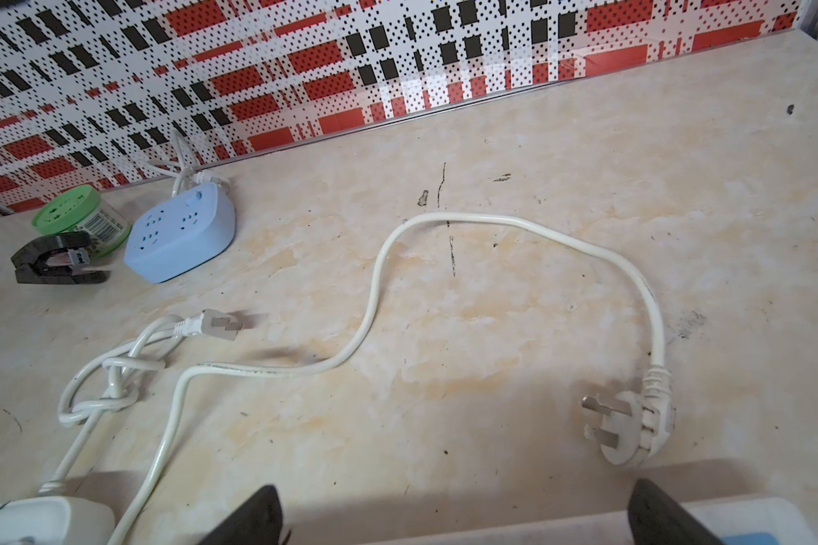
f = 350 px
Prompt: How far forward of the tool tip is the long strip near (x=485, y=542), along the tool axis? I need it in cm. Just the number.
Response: 2.5

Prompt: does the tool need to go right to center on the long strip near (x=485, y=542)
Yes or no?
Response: Yes.

